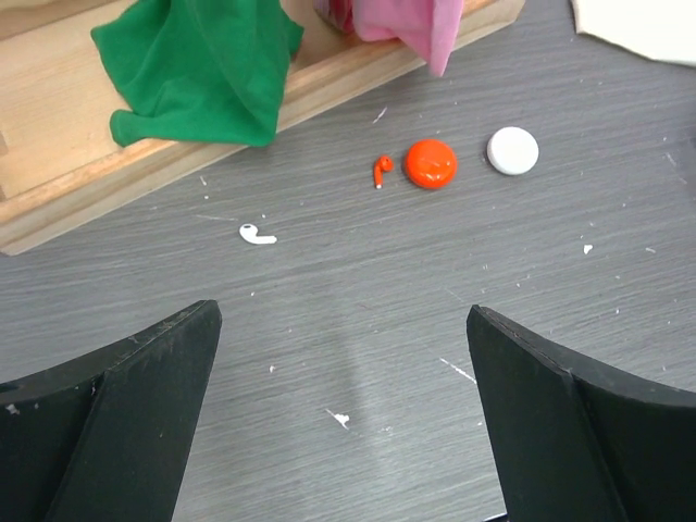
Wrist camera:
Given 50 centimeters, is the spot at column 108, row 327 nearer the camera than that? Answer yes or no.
yes
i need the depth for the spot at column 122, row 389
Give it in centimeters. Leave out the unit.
8.4
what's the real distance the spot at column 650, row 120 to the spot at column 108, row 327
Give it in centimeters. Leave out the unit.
57.7
